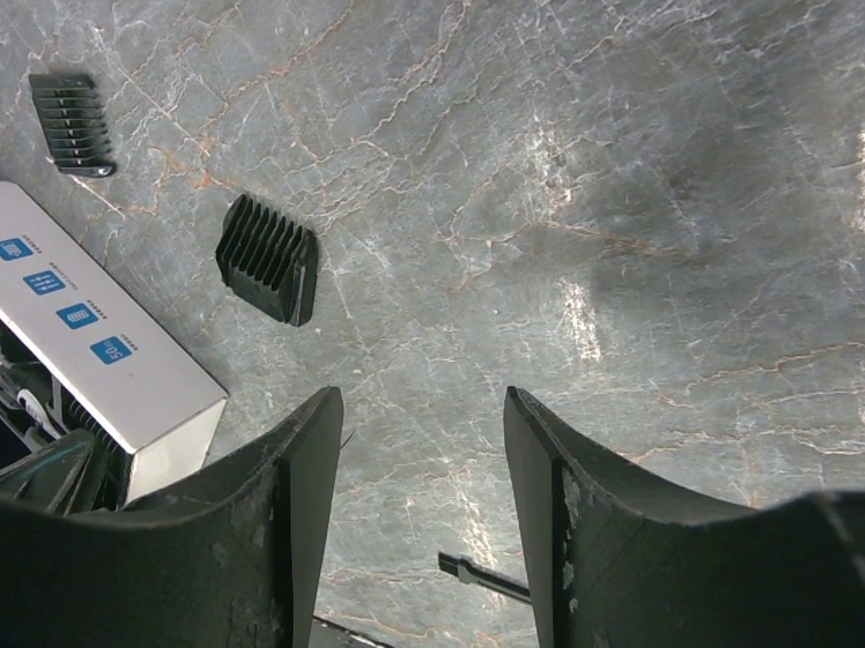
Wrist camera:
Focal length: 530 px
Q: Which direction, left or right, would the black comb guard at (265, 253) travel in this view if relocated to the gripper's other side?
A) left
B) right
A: B
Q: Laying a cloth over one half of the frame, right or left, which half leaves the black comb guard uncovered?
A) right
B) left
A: A
